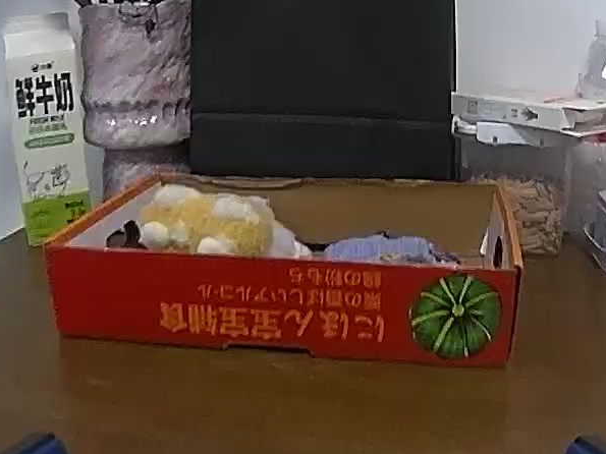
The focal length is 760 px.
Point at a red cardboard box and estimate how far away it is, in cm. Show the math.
Pixel: (346, 310)
Edge pixels: (46, 261), (520, 276)
Size in pixels = sqrt((520 - 46)**2 + (276 - 261)**2) = 474 px
Physical size ~ 32.1 cm
Distance = focal length * physical size / size in pixels = 760 * 32.1 / 474 = 51.5 cm
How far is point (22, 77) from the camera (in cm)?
68.9
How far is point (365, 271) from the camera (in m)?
0.47
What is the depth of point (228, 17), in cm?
68.5
